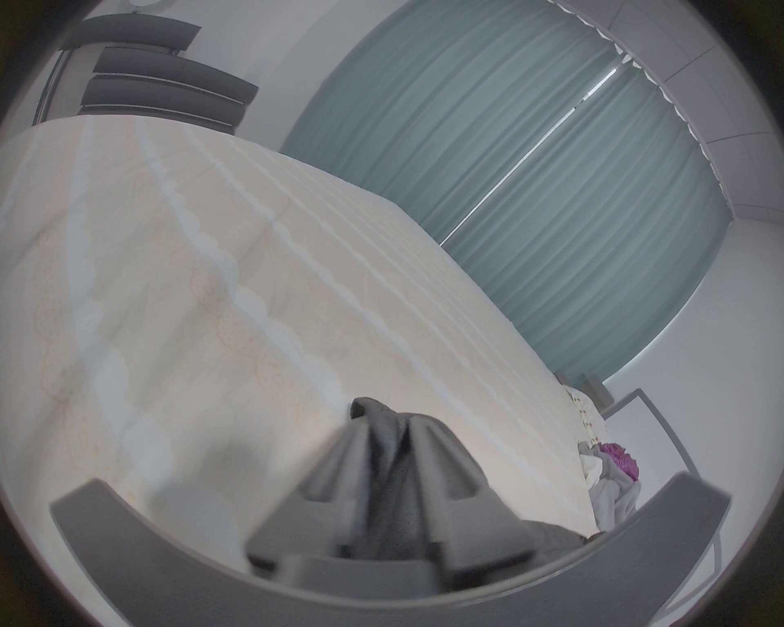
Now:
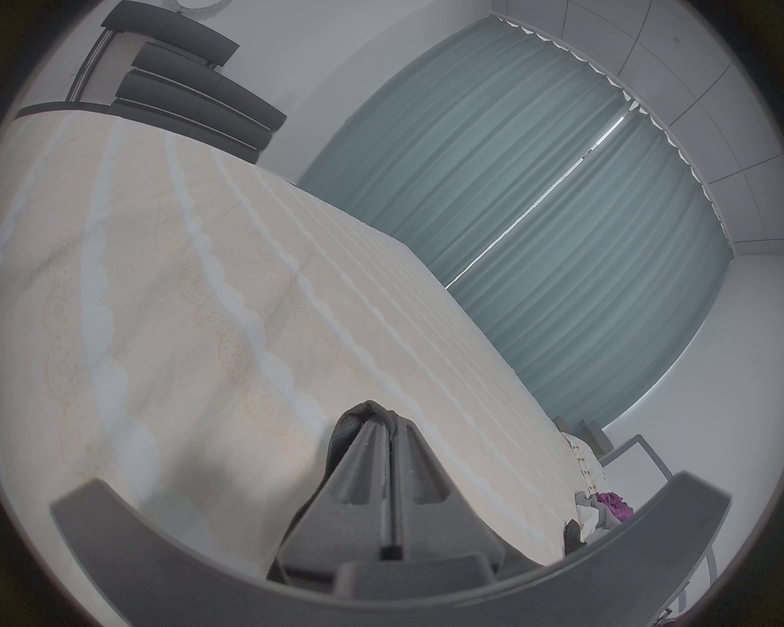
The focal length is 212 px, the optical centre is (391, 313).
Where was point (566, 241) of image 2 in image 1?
[561, 192]
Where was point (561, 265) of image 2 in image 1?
[556, 217]
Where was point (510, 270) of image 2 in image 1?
[504, 223]
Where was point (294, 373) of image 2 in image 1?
[267, 304]
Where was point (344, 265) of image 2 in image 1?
[325, 216]
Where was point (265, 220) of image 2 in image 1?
[239, 179]
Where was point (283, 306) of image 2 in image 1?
[258, 248]
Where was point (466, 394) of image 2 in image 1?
[460, 336]
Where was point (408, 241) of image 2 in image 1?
[398, 200]
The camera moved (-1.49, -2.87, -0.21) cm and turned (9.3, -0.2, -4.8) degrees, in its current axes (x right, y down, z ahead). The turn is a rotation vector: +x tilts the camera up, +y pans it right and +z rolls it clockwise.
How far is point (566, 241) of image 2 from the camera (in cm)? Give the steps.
Match in image 1: (561, 192)
Lens distortion: too large to triangulate
Depth: about 108.6 cm
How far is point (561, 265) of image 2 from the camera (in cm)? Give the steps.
Match in image 1: (556, 217)
Lens distortion: too large to triangulate
Depth: about 112.5 cm
